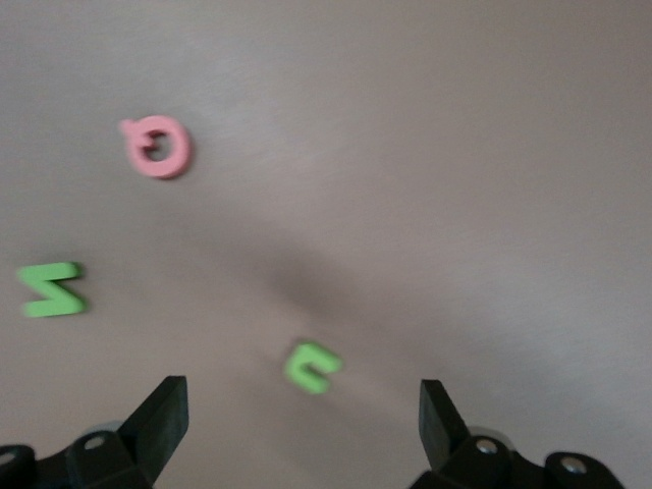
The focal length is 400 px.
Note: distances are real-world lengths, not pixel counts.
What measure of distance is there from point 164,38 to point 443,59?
154mm

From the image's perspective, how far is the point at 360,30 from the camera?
21.4 cm

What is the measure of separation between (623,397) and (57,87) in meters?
0.371

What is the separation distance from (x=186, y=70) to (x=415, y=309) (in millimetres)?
185

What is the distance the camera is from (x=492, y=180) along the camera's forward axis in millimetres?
219

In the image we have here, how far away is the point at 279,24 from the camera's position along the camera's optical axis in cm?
21.5

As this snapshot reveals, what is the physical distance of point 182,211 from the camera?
0.737 feet

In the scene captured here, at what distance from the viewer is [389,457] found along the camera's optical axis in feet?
0.769

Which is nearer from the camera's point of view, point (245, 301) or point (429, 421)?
point (429, 421)

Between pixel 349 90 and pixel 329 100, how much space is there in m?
0.012

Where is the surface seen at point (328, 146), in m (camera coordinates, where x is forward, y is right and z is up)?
(0.219, 0.000, 0.057)

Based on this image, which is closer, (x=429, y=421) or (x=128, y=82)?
(x=429, y=421)

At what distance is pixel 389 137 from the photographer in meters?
0.218

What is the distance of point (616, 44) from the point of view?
0.694 ft

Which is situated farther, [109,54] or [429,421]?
[109,54]

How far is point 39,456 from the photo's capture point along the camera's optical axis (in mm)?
240

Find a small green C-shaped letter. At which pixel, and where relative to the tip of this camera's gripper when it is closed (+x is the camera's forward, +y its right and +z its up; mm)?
(311, 365), offset (64, 0, -5)

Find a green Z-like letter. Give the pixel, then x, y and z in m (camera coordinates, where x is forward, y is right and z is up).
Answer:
(51, 289), at (0.224, -0.159, -0.023)

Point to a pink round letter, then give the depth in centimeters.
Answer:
(158,148), 22.2 centimeters

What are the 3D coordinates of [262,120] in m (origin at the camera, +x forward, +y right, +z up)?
(0.219, -0.037, 0.071)
